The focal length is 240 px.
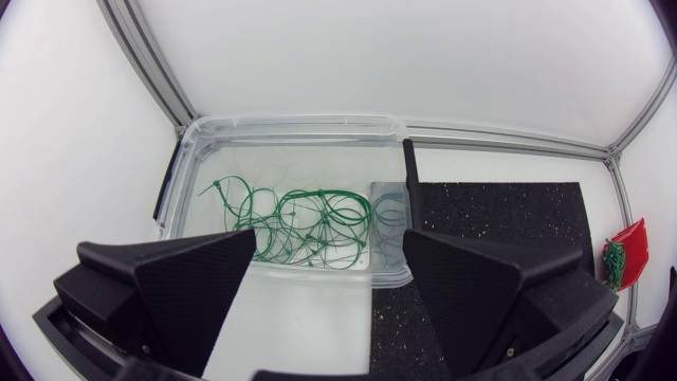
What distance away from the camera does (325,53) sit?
33.5 centimetres

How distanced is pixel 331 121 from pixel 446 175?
10.79 inches

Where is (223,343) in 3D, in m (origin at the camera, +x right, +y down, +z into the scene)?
(-0.174, 0.284, 0.295)

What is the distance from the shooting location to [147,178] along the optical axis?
0.34 meters

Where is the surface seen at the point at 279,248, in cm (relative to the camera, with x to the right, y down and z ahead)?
(-7.8, 12.1, 36.5)

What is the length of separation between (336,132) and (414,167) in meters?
0.10

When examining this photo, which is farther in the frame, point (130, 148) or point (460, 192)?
point (460, 192)

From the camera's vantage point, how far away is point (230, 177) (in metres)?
0.42

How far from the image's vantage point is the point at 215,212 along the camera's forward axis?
15.75 inches

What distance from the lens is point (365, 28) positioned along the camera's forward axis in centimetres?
29.2

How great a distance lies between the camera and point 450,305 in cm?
6.6

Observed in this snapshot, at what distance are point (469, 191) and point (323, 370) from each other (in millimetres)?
401

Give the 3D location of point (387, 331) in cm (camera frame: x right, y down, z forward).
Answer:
(8.8, 23.7, 29.2)

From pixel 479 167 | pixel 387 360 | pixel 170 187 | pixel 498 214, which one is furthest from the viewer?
pixel 479 167

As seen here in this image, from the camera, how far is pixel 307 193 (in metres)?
0.41

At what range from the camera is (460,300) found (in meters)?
0.06

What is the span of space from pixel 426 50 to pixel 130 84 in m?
0.48

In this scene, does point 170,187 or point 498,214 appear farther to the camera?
point 498,214

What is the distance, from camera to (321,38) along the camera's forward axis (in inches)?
12.30

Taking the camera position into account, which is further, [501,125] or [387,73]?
[501,125]

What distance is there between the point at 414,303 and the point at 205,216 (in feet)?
1.26

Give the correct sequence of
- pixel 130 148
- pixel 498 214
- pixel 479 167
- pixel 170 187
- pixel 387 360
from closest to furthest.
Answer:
pixel 170 187 → pixel 387 360 → pixel 130 148 → pixel 498 214 → pixel 479 167

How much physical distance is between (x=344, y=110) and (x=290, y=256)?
0.917 feet
